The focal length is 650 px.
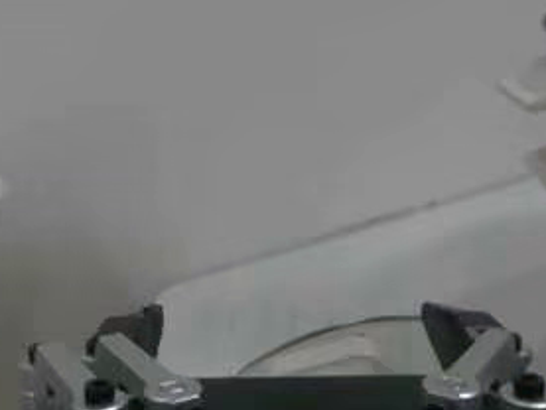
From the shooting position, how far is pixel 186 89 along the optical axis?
2.447ft

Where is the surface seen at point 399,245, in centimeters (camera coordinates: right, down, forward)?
(13.6, 4.3, 70.7)

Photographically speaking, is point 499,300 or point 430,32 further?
point 430,32

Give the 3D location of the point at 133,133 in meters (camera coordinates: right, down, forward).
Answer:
(-0.167, -0.086, 0.765)

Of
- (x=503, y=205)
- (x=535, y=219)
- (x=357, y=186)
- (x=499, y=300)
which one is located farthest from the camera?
(x=357, y=186)

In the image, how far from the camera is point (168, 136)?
765mm

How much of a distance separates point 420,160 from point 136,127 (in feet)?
1.106

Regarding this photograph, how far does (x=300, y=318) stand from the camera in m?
0.625

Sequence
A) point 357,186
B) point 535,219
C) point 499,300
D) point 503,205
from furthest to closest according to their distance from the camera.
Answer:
point 357,186 → point 503,205 → point 535,219 → point 499,300

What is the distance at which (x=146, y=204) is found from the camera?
31.20 inches

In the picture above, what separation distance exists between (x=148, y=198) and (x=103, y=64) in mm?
169

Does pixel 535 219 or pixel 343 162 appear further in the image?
pixel 343 162

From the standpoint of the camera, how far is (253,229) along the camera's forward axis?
0.797 m

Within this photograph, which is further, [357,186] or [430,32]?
[357,186]

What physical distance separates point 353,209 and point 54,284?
39.3 centimetres

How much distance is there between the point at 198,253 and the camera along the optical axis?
810mm

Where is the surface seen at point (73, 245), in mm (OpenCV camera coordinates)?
(-251, 50, 814)

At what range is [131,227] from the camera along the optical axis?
0.803 metres

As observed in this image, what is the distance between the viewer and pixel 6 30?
0.733m

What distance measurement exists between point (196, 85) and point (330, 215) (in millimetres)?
223

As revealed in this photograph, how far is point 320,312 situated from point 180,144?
0.272m

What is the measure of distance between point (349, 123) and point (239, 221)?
0.179m

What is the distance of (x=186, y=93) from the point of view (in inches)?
29.42
